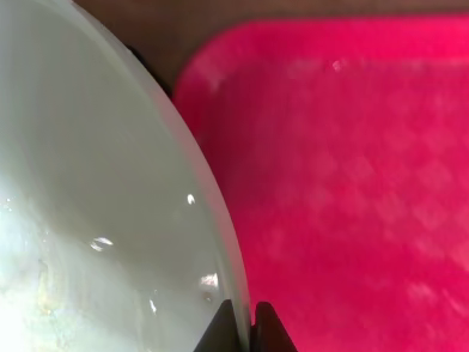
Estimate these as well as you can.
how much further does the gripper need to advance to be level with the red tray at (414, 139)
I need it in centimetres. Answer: About 11.0 cm.
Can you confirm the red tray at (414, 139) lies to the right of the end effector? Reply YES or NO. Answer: YES.
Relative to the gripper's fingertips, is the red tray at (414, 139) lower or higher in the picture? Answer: Higher.
